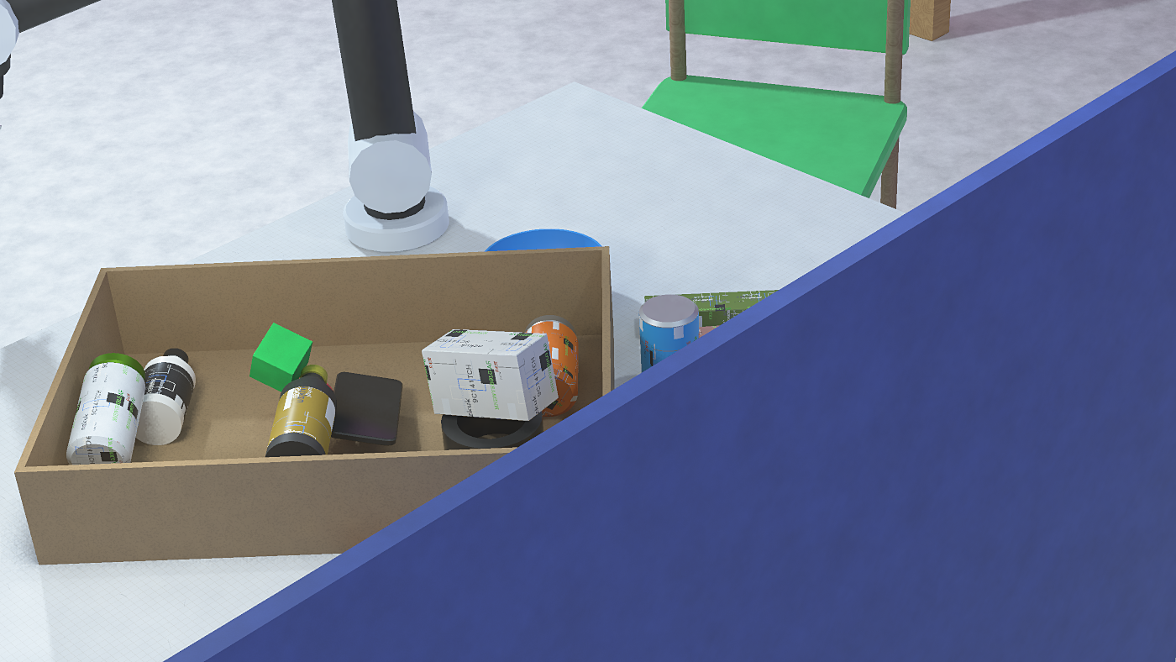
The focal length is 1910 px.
From where this photo was taken, how far away is the box at x=490, y=374, in metres? Tell me briefly.
Looks like 2.02 metres.
Which lies at a shorter distance from the camera: point x=530, y=201 or the block at x=280, y=357? Tell me briefly.
It's the block at x=280, y=357.
is the camera less than 3 metres away from the phone at x=367, y=408
yes
